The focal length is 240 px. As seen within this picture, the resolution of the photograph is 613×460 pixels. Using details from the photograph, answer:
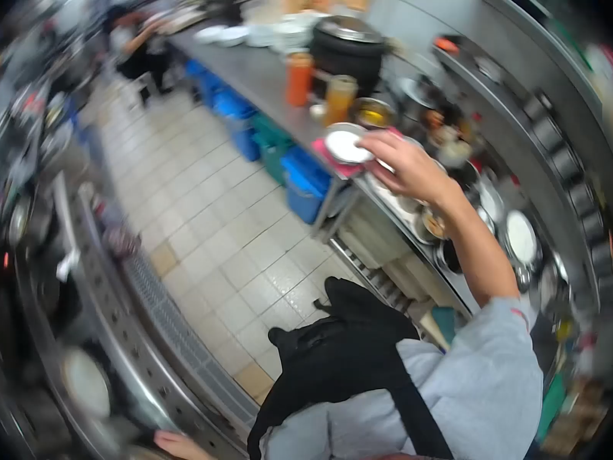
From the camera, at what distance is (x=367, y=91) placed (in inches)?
35.77

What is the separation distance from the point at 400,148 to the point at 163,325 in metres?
1.849

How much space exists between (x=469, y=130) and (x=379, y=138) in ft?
2.723

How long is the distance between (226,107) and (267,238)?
3.153 feet

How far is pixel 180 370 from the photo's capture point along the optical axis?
1287 mm

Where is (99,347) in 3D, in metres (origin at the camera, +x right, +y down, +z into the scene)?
(-0.784, 0.451, 0.547)

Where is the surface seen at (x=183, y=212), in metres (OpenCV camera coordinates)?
(-1.034, -0.145, 1.786)

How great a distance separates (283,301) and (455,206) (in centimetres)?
145.0

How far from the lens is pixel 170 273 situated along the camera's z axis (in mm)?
1609

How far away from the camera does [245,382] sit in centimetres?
133.9

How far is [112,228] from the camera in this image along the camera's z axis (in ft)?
4.827

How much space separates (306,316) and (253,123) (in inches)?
51.72

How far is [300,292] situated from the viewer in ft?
5.341

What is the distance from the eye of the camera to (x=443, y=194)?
1.033ft

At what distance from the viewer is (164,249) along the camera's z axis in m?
1.643

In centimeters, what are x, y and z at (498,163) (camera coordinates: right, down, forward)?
(92.1, -31.4, 81.3)

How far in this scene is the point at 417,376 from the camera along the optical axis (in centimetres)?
19.6
